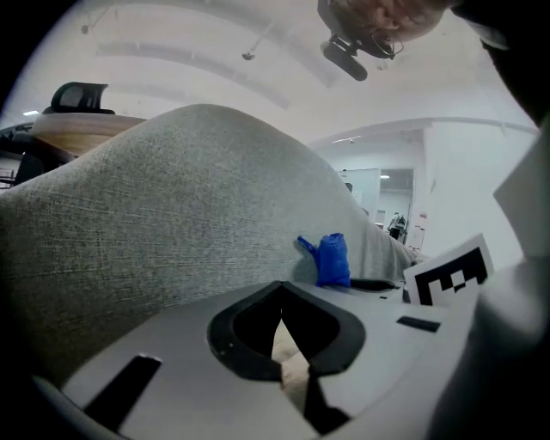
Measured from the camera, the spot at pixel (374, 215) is 294 centimetres away.
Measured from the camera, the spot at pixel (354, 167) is 338 centimetres away.
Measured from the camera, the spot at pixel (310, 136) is 231 centimetres away.
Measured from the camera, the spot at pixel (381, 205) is 506 centimetres away.
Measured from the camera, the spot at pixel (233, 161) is 13 centimetres away.
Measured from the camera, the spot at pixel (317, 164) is 21 centimetres away.
